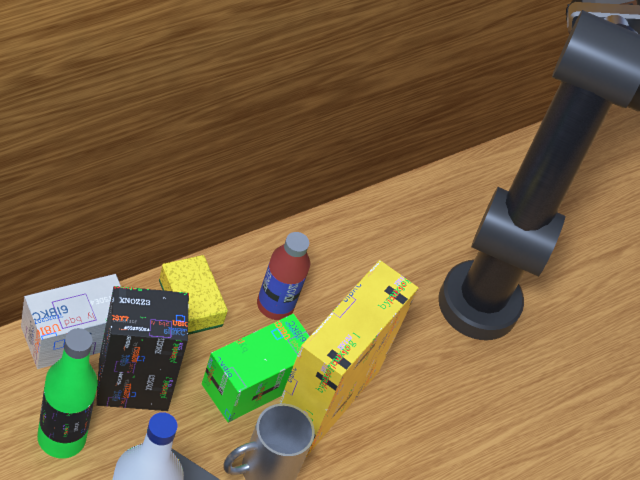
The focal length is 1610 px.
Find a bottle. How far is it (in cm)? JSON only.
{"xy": [284, 277], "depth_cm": 206.4}
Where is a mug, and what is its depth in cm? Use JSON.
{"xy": [279, 435], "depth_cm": 201.3}
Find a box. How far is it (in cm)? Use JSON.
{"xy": [142, 348], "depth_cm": 190.5}
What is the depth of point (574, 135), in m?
1.947
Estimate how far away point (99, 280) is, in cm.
203.4
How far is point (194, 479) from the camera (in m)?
1.943
